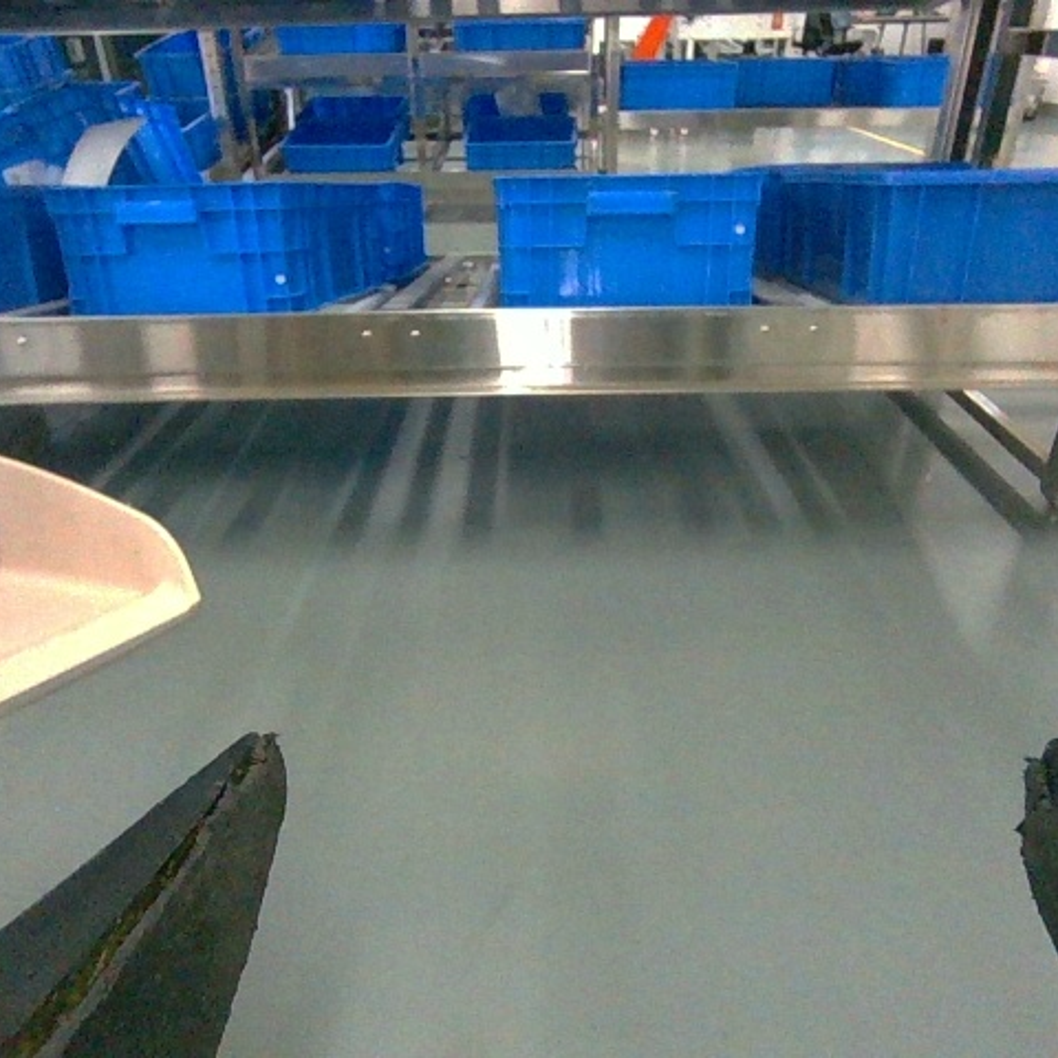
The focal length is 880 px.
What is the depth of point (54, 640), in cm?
27.6
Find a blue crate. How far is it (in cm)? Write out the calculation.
Pixel: (585, 241)
Endpoints: (500, 243), (753, 237)
Size in the image = √((753 − 500)² + (243 − 237)²) = 253 px
Actual size ≈ 29.6 cm
Depth = focal length × actual size / size in the image = 880 × 29.6 / 253 = 103.0 cm
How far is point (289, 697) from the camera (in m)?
1.015
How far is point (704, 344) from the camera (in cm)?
103.9
